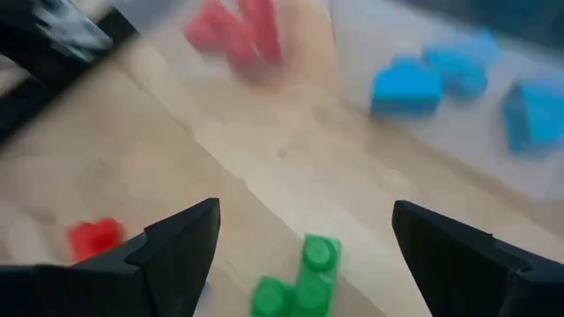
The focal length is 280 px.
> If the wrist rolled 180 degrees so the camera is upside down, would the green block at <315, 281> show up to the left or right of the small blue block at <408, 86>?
right
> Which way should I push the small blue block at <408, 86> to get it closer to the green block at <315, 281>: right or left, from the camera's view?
left
